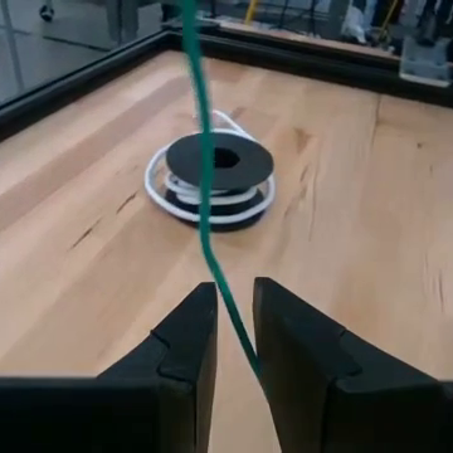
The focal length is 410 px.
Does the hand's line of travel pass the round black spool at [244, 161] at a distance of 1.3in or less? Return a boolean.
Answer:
True
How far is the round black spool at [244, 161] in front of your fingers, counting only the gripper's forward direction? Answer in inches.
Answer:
6.2
